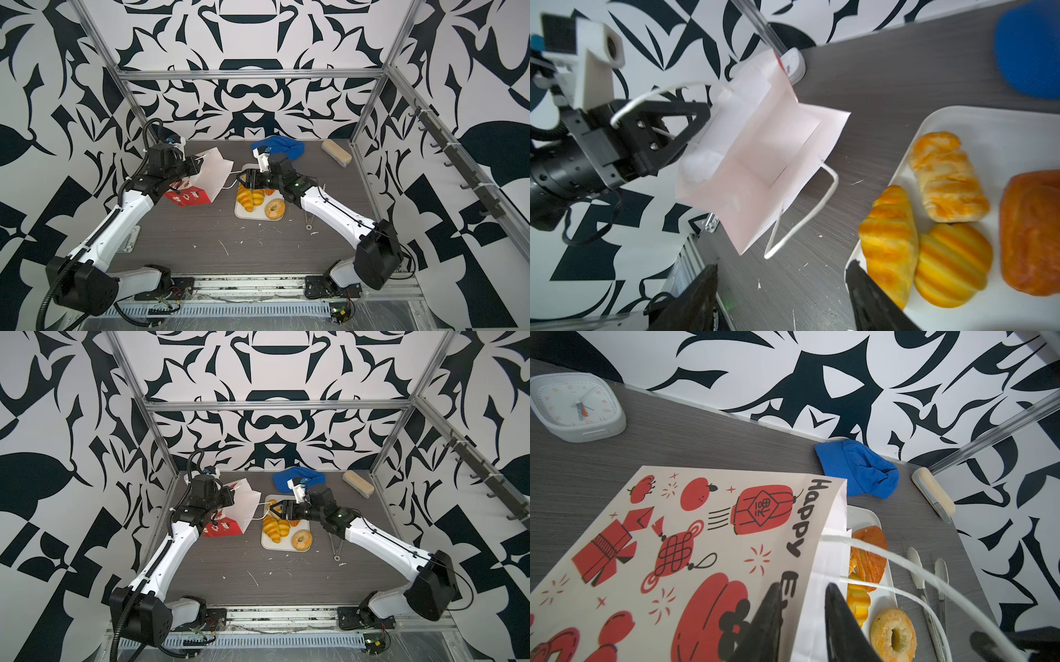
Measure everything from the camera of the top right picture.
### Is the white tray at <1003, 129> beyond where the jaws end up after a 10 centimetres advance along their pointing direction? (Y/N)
Y.

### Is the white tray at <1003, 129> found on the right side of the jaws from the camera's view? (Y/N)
Y.

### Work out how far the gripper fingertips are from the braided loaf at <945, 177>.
The gap is 24 centimetres.

